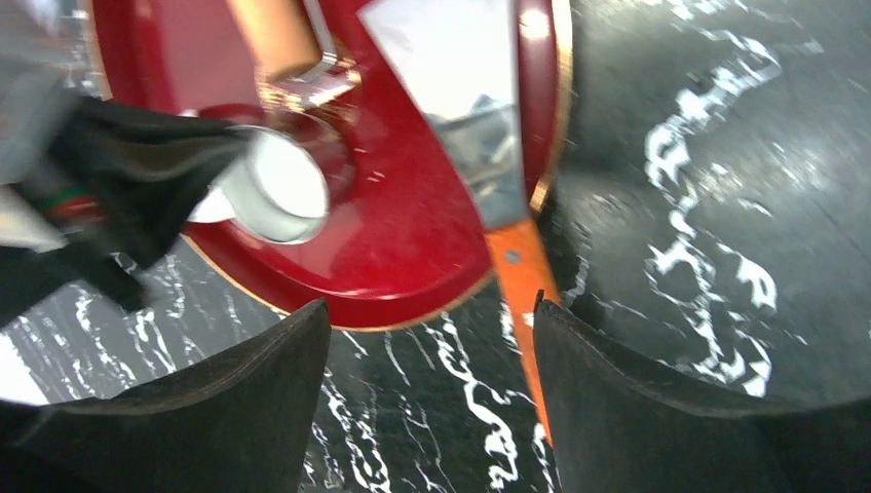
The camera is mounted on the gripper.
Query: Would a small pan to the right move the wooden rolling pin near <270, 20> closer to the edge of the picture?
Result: yes
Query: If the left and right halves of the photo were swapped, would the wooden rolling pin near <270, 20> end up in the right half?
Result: yes
